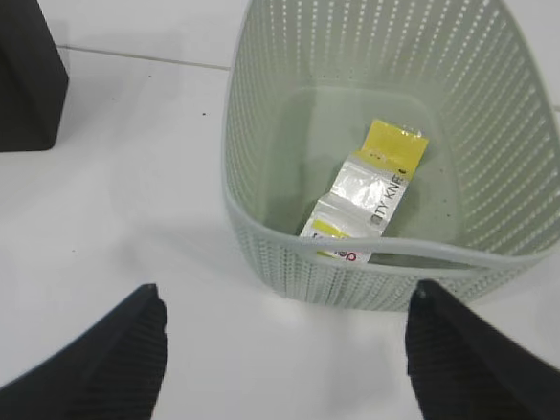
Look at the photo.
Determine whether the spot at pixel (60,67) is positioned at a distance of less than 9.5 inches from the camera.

No

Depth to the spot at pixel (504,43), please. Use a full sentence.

Seen from the camera, the spot at pixel (504,43) lies at a depth of 10.7 inches.

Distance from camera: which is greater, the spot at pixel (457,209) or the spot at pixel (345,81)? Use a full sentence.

Looking at the spot at pixel (457,209) and the spot at pixel (345,81), the one further back is the spot at pixel (345,81).

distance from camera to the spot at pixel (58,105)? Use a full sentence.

The z-distance from the camera to the spot at pixel (58,105) is 12.9 inches.

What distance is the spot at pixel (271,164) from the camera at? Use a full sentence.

As far as I can tell, the spot at pixel (271,164) is 12.2 inches from the camera.

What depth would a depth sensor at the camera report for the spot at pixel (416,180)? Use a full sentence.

Measured from the camera, the spot at pixel (416,180) is 12.2 inches away.

